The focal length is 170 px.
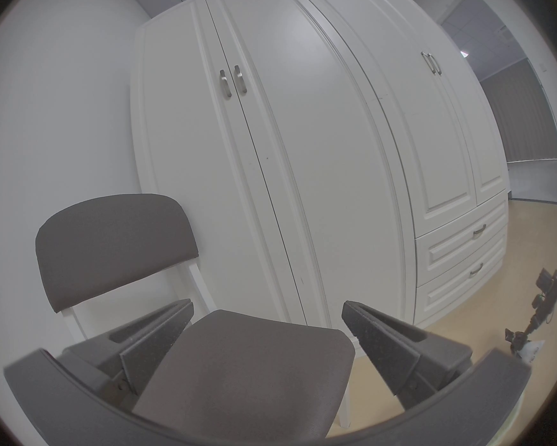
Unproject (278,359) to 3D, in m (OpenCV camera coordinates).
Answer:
(0.003, 0.213, 0.212)

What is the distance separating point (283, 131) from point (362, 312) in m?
0.437

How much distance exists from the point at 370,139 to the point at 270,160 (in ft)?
0.943

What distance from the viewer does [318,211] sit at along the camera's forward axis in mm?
430

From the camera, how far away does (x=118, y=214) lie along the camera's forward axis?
10.78 inches

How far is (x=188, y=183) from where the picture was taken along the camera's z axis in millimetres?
426

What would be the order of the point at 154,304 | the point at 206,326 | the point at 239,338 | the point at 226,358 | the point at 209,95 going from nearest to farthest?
the point at 226,358, the point at 239,338, the point at 206,326, the point at 209,95, the point at 154,304

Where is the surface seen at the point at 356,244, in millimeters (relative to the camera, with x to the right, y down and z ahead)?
(220, 60, 440)

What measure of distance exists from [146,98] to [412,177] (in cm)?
92.0

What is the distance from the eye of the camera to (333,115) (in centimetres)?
39.3

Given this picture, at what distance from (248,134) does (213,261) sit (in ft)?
1.212

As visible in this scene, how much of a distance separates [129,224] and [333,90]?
632 mm

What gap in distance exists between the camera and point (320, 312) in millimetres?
471

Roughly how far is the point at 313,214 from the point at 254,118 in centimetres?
30.4

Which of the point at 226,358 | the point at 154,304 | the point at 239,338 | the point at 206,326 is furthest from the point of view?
the point at 154,304

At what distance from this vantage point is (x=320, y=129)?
0.400 metres

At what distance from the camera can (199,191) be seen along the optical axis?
428mm

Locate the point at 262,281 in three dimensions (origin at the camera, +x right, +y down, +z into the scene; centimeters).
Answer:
(-4.6, 16.9, 46.0)

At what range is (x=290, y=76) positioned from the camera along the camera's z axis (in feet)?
1.239

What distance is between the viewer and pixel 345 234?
43.6 cm

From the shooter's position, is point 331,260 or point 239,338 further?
point 331,260

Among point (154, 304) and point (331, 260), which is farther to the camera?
point (154, 304)

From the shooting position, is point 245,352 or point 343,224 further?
point 343,224
